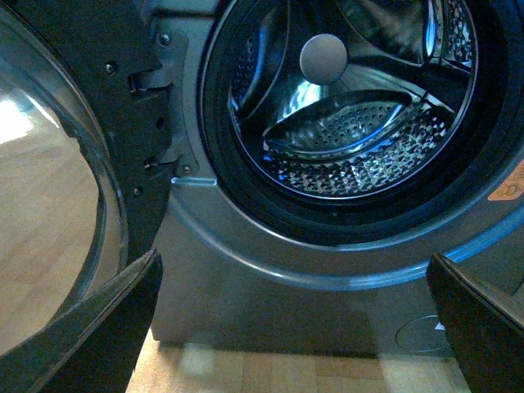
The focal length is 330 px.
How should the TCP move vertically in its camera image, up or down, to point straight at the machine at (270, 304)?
down
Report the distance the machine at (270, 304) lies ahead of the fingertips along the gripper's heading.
~0.289m
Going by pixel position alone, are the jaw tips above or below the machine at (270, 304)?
above
